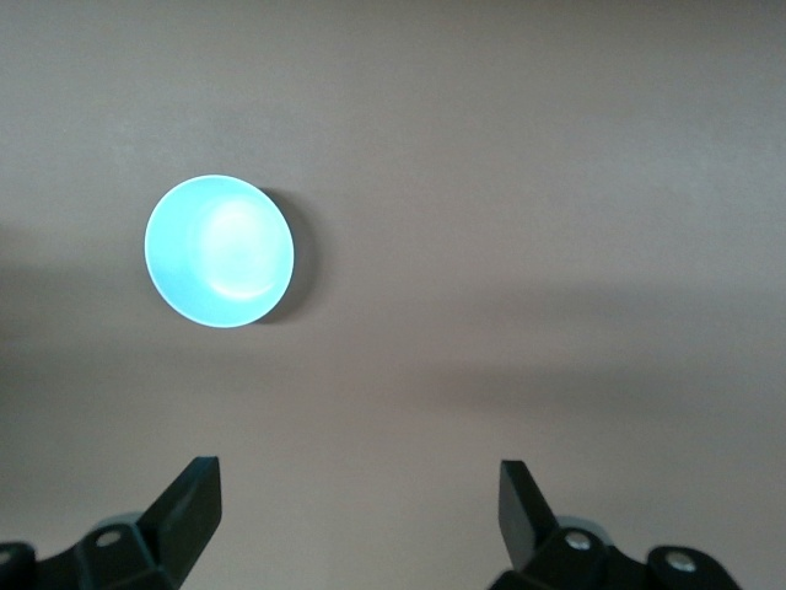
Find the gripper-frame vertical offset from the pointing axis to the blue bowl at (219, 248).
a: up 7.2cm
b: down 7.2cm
a
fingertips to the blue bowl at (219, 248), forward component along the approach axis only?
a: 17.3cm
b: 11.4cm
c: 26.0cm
c
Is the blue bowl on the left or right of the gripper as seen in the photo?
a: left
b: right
a
